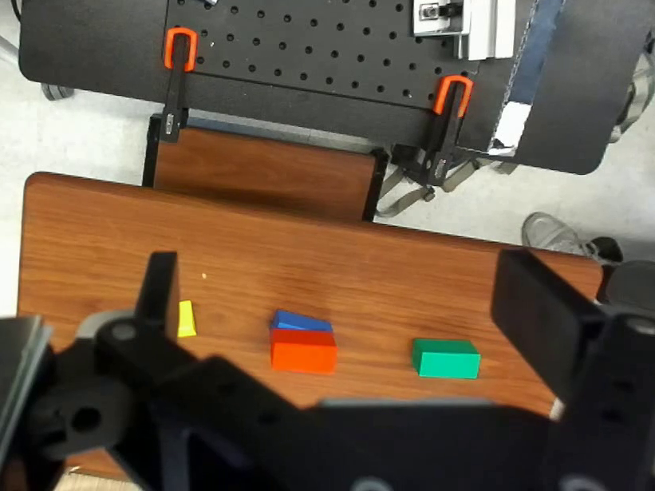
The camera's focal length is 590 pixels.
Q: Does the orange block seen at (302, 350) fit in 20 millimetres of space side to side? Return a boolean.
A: false
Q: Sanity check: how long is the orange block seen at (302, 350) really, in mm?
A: 65 millimetres
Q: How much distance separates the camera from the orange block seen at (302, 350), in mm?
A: 585 millimetres
